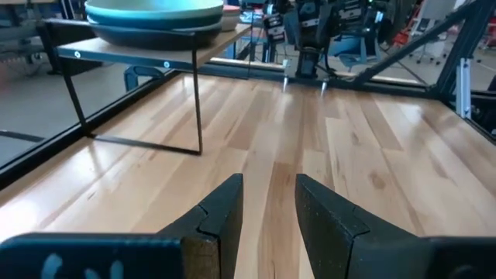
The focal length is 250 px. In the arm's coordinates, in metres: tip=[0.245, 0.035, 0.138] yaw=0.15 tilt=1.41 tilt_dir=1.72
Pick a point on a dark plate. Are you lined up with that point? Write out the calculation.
Dark plate: at (157, 24)
Spot straight below the gripper: below the image
Offset right in the image: about -0.128 m
Offset up in the image: about 0.255 m
Image right, in the arm's axes = (cos(yaw), sin(yaw)) = (cos(0.15), sin(0.15)) = (0.989, 0.149)
Image up, in the arm's axes = (-sin(yaw), cos(yaw)) = (-0.149, 0.989)
Move = offset right * image right + offset up * image up = -0.128 * (0.989, 0.149) + 0.255 * (-0.149, 0.989) = (-0.165, 0.233) m
New position = tip + move = (0.245, 0.035) + (-0.165, 0.233) = (0.080, 0.268) m
Length of the move = sqrt((-0.165)^2 + 0.233^2) = 0.286 m
Lined up (within 0.02 m)? 0.286 >= 0.02, so no
